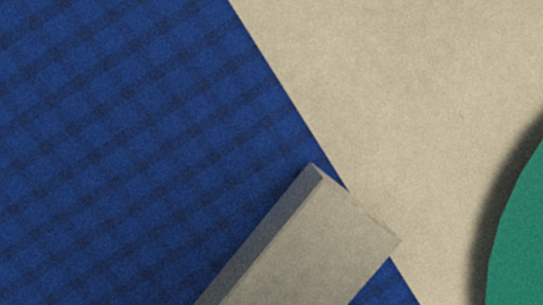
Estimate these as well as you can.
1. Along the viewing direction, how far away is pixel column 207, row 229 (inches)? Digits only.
6.5
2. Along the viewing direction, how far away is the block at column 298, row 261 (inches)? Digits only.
5.1
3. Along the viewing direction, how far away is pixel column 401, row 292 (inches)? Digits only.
6.8
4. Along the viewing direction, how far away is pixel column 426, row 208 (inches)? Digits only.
6.6
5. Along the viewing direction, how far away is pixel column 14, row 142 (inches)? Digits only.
6.1
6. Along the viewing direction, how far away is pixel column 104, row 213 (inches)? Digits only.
6.4
